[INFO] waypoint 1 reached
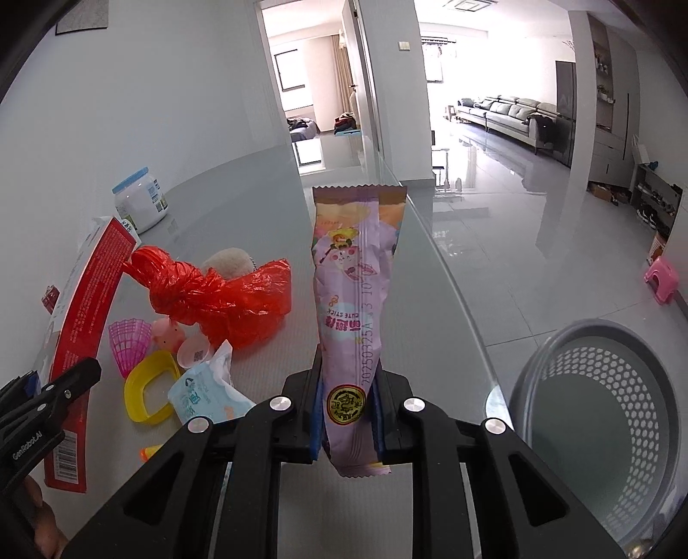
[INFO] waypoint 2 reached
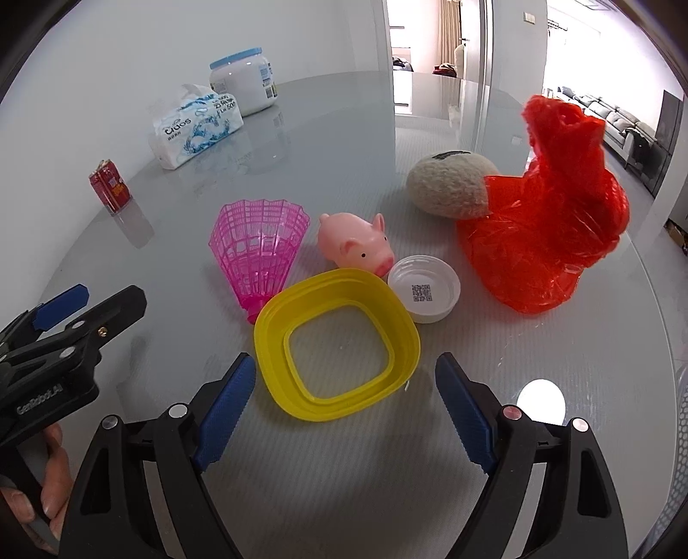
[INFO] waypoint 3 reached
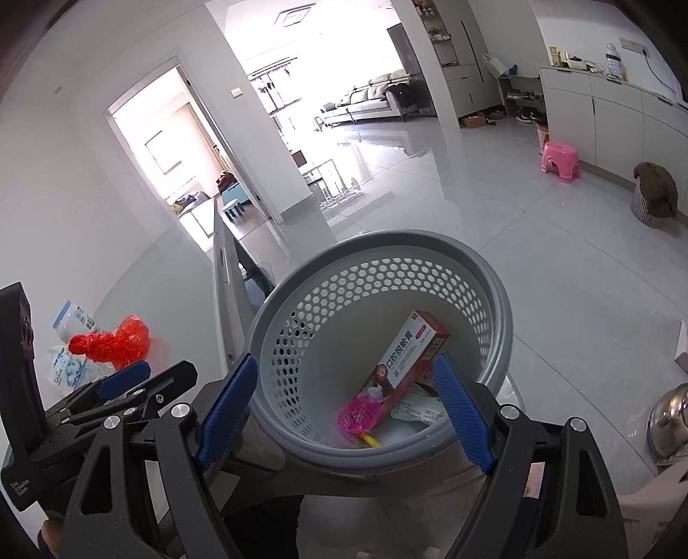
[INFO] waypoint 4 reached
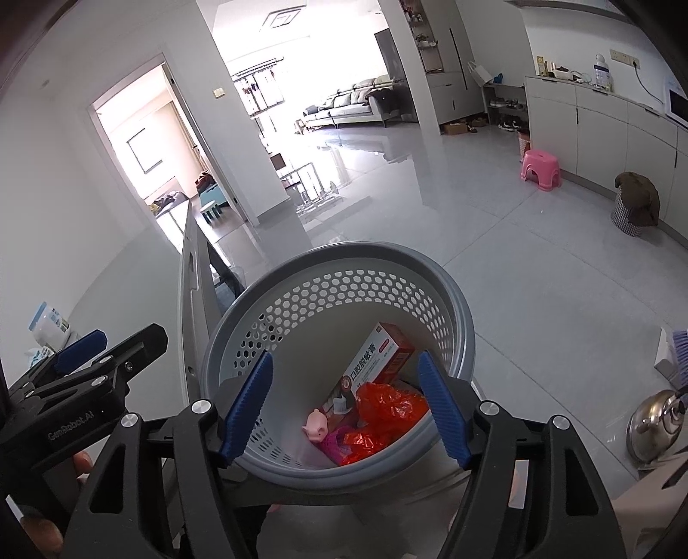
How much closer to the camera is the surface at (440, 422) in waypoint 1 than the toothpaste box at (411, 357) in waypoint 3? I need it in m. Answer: 0.267
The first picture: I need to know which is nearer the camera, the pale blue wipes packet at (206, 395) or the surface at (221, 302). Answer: pale blue wipes packet at (206, 395)
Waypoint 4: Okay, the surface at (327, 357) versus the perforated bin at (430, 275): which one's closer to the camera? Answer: perforated bin at (430, 275)
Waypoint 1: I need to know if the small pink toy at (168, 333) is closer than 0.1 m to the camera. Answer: no
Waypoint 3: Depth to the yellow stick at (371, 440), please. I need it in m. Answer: 0.381
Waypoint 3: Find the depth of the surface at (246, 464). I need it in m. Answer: 0.210
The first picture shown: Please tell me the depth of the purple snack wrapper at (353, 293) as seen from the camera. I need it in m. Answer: 0.086
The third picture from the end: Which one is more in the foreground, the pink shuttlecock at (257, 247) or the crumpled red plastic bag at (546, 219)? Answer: crumpled red plastic bag
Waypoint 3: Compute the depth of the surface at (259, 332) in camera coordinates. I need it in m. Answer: 0.283
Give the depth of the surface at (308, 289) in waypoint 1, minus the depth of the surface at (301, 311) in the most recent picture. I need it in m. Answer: -0.083
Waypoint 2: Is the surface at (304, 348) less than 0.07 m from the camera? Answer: no
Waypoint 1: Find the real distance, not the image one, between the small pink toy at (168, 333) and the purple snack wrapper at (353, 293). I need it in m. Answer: 0.226
